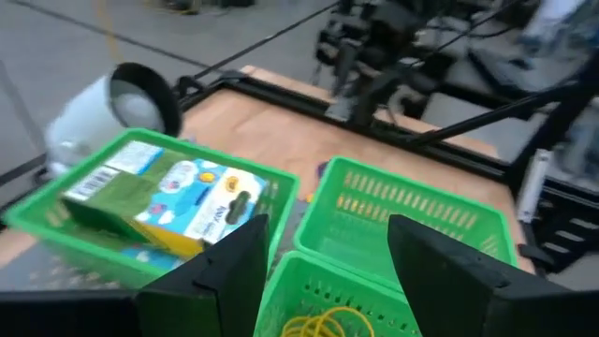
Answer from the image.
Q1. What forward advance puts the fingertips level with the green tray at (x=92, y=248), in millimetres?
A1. 43 millimetres

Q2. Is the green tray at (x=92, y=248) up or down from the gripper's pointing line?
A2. down

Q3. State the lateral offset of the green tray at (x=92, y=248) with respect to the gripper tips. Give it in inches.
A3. left by 4.9 inches

